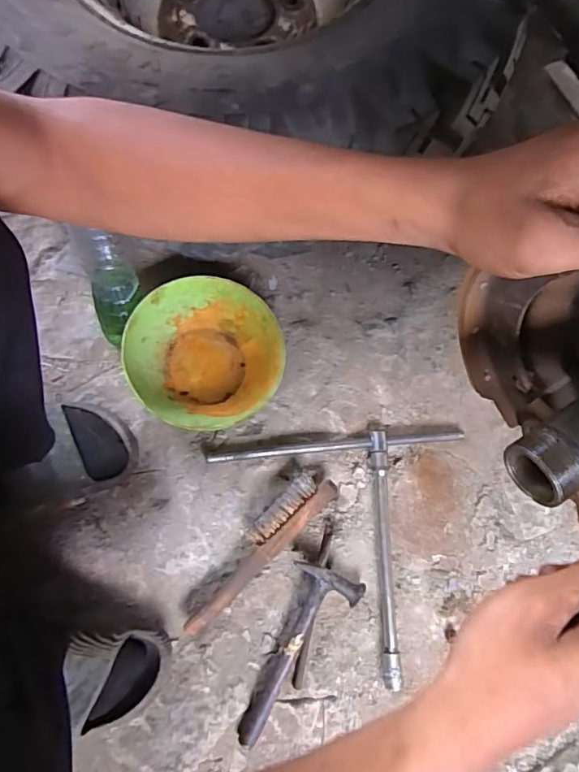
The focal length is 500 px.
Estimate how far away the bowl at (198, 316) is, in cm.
66.9
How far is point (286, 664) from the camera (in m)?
0.577
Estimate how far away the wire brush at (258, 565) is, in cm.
62.2
